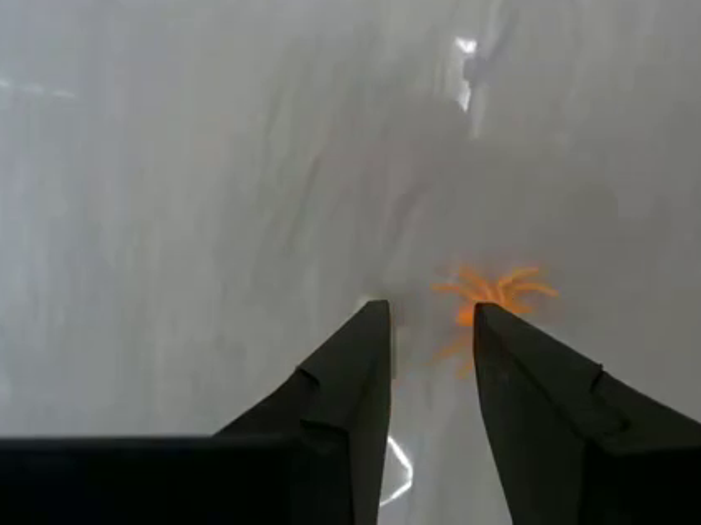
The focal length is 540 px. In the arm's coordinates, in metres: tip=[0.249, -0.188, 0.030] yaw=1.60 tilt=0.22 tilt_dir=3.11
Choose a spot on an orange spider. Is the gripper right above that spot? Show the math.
Orange spider: pixel (509, 287)
Going straight down, the gripper lands at: (421, 287)
Gap right in the image ≈ 0.024 m
Gap up in the image ≈ 0.000 m
Image right, in the arm's axes = (cos(yaw), sin(yaw)) = (cos(1.60), sin(1.60)) = (-0.029, 1.000)
Image up, in the arm's axes = (-sin(yaw), cos(yaw)) = (-1.000, -0.029)
Move = gap right × image right + gap up × image up = 0.024 × (-0.029, 1.000) + 0.000 × (-1.000, -0.029) = (-0.001, 0.024) m
Target = tip + move = (0.249, -0.188) + (-0.001, 0.024) = (0.248, -0.164) m
Length of the move = √((-0.001)² + 0.024²) = 0.024 m
Lined up (within 0.02 m)? 0.024 ≥ 0.02, so no
